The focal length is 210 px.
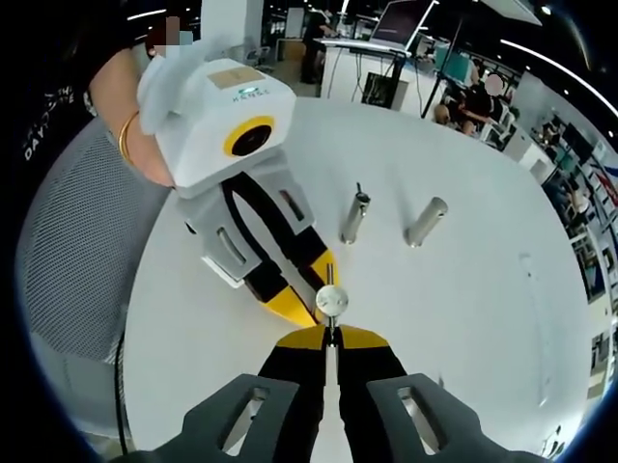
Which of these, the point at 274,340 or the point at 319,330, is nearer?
the point at 319,330

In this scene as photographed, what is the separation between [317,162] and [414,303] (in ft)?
0.728

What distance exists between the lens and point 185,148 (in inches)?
2.58

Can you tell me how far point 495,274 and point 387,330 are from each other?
19.7cm

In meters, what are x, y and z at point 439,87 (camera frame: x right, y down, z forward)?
(1.111, -1.392, 1.300)

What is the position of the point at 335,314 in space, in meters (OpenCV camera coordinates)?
(0.008, 0.048, 0.115)

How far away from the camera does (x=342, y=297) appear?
12.1cm

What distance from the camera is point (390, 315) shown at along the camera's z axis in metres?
0.174

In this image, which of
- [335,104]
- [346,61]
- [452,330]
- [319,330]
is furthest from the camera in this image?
[346,61]

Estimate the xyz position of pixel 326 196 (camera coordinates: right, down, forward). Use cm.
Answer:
(0.6, -4.7, 24.5)

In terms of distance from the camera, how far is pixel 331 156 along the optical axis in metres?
0.291

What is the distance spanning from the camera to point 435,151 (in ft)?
1.178

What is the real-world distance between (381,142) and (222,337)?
14.88 inches

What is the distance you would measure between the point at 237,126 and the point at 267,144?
0.034 metres

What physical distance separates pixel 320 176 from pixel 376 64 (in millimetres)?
1823

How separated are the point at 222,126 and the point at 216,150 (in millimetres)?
15

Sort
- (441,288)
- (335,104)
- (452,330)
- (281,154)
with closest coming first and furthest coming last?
(281,154)
(452,330)
(441,288)
(335,104)

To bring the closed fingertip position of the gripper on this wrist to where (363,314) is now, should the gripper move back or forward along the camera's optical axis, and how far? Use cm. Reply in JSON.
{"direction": "forward", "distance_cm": 4.7}

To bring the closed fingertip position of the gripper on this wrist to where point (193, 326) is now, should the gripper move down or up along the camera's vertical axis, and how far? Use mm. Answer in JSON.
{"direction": "down", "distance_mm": 21}

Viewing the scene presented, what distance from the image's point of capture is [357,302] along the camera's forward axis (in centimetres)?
17.8

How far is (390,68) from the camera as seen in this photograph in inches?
50.93

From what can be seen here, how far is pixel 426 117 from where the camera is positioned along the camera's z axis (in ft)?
5.316

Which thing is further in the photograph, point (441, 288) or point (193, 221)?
point (441, 288)

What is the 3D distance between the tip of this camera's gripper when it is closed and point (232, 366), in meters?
0.092

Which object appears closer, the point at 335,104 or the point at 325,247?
the point at 325,247

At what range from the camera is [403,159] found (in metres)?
0.316

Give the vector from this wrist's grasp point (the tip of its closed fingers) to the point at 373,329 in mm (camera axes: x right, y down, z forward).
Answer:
(42, 23, 40)
